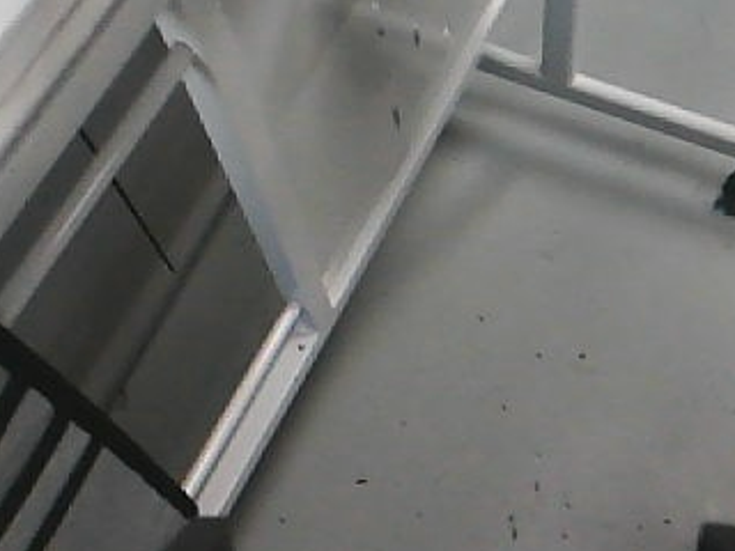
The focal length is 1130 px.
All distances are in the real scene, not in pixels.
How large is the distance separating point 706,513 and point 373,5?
649 mm

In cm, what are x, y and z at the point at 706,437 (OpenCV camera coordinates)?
(33.3, 16.0, 109.3)

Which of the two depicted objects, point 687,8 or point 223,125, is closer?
point 223,125

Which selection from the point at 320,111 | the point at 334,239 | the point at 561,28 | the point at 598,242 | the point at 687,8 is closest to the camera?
the point at 320,111

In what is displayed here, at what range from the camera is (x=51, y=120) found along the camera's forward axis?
354 millimetres

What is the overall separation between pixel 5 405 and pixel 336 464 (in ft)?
2.308

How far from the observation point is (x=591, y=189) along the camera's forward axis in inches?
48.11

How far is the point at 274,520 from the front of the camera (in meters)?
1.103

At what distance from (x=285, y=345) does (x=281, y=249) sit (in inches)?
4.21

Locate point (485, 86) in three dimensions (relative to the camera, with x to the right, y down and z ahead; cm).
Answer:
(13.6, -21.8, 129.5)

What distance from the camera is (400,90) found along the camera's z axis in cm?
74.7

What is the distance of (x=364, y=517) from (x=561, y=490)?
0.193 meters

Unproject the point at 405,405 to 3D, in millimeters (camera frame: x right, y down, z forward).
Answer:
(38, 131, 1139)

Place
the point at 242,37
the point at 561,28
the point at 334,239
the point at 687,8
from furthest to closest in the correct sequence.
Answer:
1. the point at 687,8
2. the point at 561,28
3. the point at 334,239
4. the point at 242,37

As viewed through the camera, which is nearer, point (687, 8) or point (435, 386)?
point (435, 386)

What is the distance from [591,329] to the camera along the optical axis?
1153 millimetres

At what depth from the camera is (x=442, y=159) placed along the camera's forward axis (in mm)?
1259

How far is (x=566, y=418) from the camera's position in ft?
3.659

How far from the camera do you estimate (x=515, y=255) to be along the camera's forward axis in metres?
1.197

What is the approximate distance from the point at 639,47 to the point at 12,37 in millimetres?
1067

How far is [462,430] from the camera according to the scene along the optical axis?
3.681 ft

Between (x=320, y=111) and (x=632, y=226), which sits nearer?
(x=320, y=111)

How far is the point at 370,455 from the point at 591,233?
13.19 inches
